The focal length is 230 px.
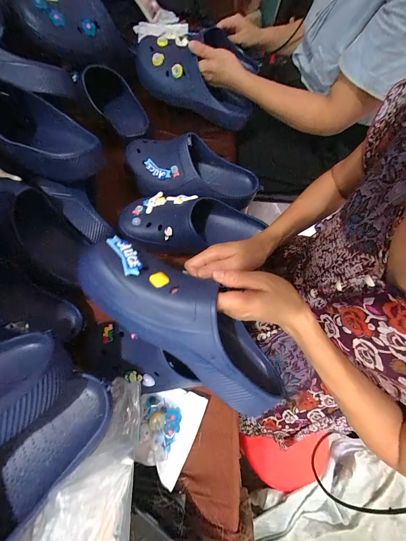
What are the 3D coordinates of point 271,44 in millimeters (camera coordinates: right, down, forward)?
(204, -668, 694)

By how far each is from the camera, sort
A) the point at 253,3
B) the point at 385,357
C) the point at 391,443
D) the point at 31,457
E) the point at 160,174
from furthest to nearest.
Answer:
the point at 253,3 > the point at 160,174 > the point at 391,443 > the point at 31,457 > the point at 385,357

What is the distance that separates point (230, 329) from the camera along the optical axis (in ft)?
1.085

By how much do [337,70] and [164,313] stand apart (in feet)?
2.061

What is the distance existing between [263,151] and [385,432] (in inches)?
24.38

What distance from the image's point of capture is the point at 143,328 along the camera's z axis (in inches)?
10.22

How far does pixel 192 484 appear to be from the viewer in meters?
0.337

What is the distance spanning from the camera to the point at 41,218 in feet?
1.193

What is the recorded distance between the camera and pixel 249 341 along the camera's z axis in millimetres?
333

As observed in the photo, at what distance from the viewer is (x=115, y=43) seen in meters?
0.551

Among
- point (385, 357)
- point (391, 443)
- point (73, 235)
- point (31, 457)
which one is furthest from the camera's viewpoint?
point (73, 235)

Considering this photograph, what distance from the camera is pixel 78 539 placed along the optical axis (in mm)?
205

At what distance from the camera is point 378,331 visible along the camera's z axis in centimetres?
22.4

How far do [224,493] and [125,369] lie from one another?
22.7 cm

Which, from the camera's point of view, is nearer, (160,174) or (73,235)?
(73,235)

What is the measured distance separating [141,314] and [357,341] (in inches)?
9.13

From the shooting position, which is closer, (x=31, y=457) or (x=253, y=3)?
(x=31, y=457)

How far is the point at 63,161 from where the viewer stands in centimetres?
35.1

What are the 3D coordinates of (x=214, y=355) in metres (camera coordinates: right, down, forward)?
(0.012, 0.092, 0.254)

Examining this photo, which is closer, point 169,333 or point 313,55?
point 169,333

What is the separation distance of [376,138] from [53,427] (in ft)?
1.677

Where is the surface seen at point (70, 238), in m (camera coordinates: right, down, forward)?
(-0.228, -0.055, 0.405)

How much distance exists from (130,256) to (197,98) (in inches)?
19.52
